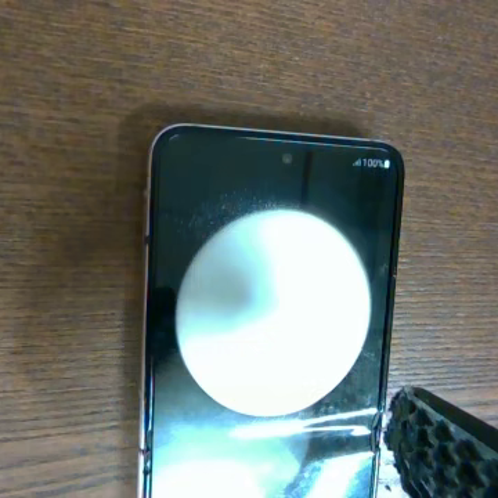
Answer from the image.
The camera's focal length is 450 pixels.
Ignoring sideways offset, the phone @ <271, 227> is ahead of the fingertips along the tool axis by 3.8 centimetres.
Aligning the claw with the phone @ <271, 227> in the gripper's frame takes 2.2 centimetres to the right and 2.6 centimetres up.
